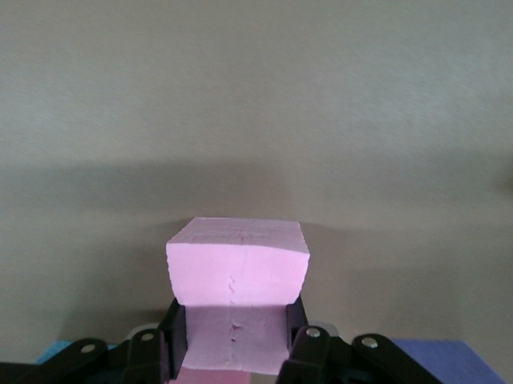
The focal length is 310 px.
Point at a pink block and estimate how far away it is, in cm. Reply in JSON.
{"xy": [225, 262], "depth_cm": 13.0}
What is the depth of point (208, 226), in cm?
16.3
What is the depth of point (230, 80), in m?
0.179
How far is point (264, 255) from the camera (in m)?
0.129
